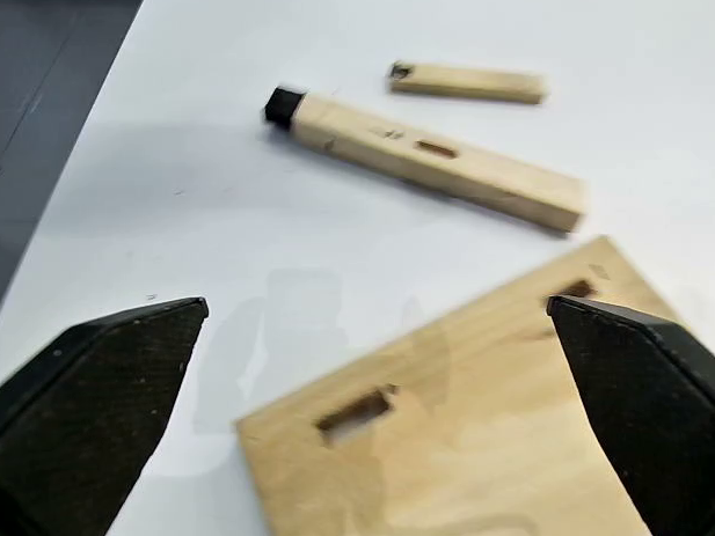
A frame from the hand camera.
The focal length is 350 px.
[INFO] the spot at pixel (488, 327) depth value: 18.9 cm
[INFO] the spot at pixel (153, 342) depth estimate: 7.8 cm
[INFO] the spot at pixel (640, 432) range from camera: 6.2 cm
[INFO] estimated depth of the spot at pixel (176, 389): 8.7 cm
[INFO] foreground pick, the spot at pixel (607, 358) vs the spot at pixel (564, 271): the spot at pixel (607, 358)
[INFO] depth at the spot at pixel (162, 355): 8.1 cm
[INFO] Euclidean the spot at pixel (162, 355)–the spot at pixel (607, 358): 9.8 cm
